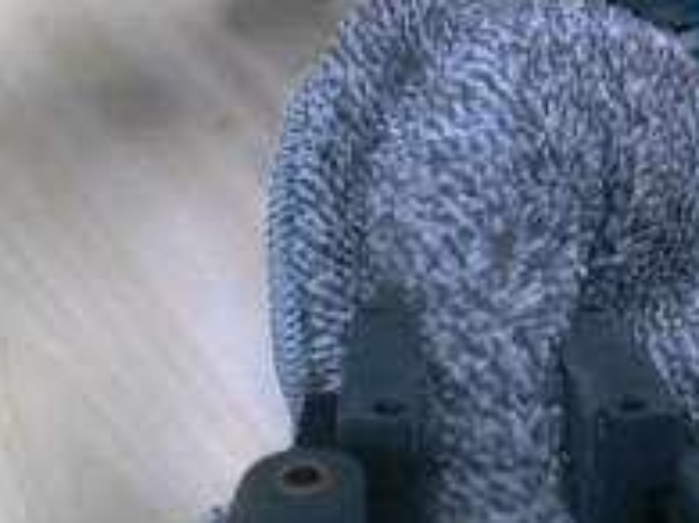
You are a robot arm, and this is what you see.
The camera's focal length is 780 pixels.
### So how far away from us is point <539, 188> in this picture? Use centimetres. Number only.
9.0

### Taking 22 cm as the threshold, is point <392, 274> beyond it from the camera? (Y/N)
N

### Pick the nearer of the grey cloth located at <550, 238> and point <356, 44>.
grey cloth located at <550, 238>

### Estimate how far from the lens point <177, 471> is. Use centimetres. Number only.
17.4

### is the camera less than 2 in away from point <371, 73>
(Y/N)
N

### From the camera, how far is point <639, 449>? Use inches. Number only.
2.7

